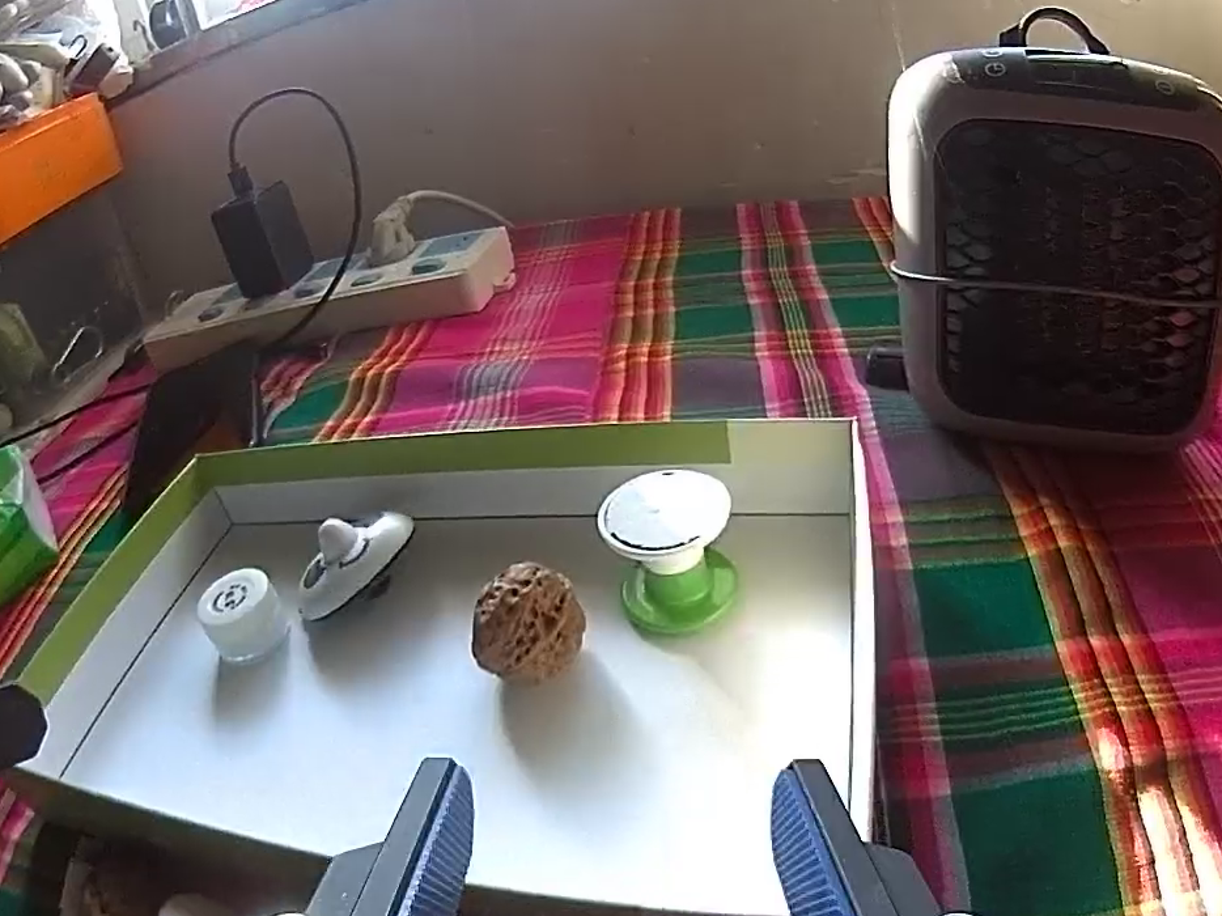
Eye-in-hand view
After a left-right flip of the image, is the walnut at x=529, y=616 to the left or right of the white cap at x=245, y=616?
left
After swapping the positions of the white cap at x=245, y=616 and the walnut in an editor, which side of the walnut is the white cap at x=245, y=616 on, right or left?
right
